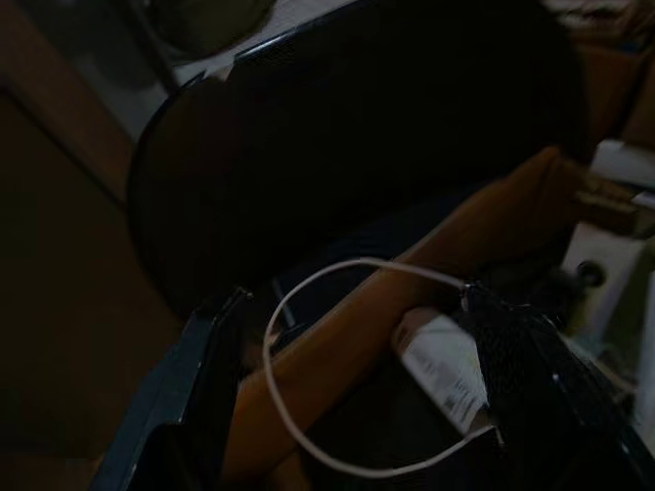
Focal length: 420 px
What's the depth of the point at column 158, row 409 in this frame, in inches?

Around 2.6 inches.

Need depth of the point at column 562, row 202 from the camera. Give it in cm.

Around 39.8 centimetres.

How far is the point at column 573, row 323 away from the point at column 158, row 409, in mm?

Around 407 millimetres.

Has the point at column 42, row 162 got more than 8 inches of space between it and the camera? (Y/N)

Y.

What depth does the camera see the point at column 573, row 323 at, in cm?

Around 38.5 centimetres.

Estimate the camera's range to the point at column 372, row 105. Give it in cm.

Around 32.7 centimetres.

